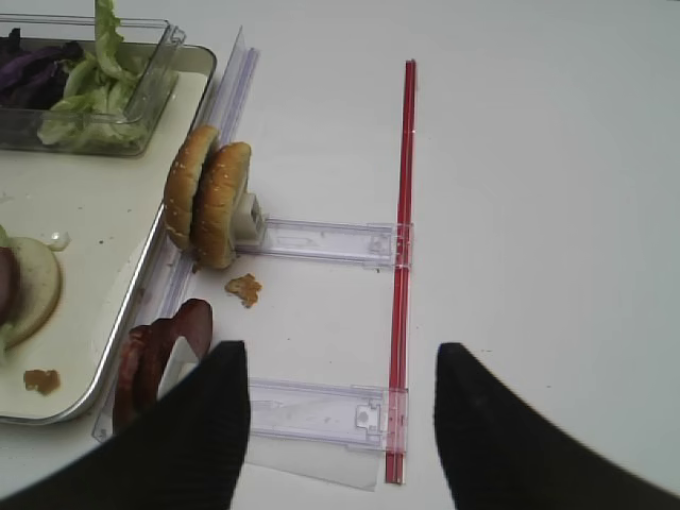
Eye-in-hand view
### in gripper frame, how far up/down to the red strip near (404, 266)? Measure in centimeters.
It's 8.2 cm down in the gripper's frame.

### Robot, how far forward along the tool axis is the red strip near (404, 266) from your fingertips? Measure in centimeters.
Something like 24.2 cm.

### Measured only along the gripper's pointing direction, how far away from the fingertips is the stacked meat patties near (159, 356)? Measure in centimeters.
13.7 cm in the pointing direction.

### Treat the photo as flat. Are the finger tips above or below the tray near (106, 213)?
The finger tips appear below the tray near (106, 213) in the photo.

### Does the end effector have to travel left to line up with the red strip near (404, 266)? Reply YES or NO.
NO

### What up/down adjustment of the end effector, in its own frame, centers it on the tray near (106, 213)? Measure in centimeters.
The gripper should go 5.7 cm down.

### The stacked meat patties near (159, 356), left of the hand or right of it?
Left, as far as I can tell.

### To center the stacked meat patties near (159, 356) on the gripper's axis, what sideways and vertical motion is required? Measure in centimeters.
Shift 9.7 cm left and 8.6 cm down.

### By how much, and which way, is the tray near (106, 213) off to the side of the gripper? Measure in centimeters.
I'd say 18.2 cm left.

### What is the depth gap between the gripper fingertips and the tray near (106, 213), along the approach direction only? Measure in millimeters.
288 mm along the approach axis.

